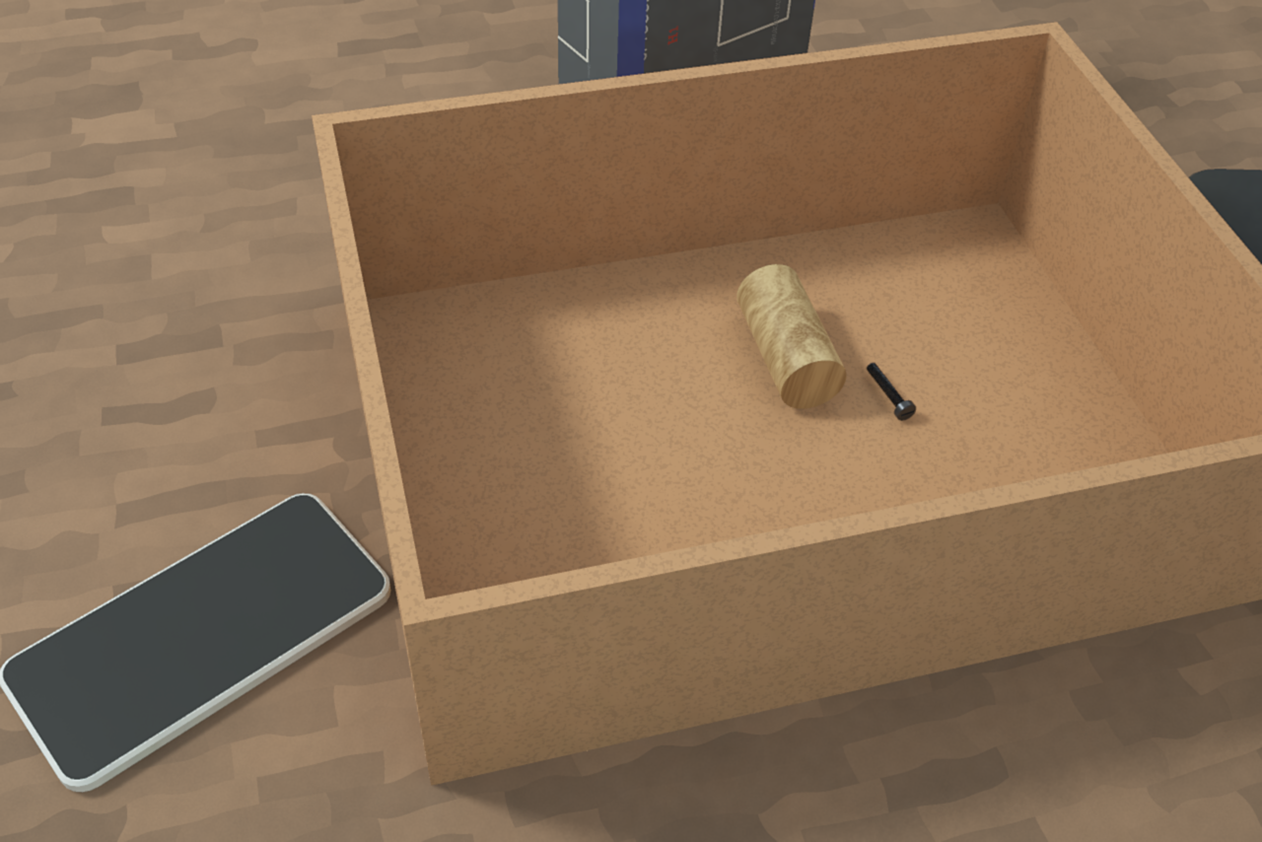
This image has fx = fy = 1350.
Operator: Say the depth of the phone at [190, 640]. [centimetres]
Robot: 58.7 cm.
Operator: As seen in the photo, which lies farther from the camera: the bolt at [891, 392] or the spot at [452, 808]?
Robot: The bolt at [891, 392].
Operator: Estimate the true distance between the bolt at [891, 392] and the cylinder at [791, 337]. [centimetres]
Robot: 6.1 cm.
